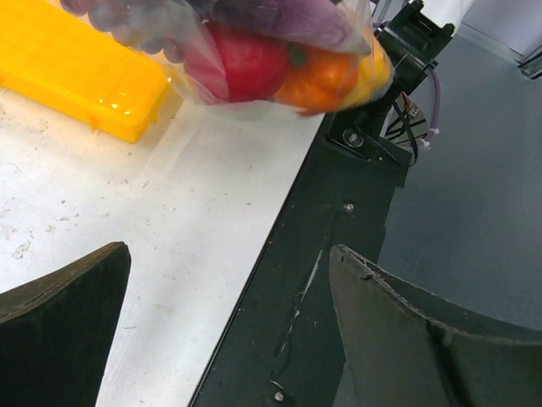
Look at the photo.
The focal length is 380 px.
If I'm looking through this camera, how far away is the black mounting rail near 310,257? 45.6cm
Could you estimate how far the spot at 124,288 is from the camera? 13.9cm
I'd like the distance from the camera to the spot at 196,309. 39.9cm
Depth of the spot at 62,203 from the viewer? 40.3cm
In three-dimensional space, how far apart are the spot at 411,37 and the black mounting rail near 310,257? 27.8cm
distance the spot at 62,203 and the spot at 243,245 20.8cm
What's the straight distance from the spot at 285,316 over to the spot at 124,288? 30.5cm
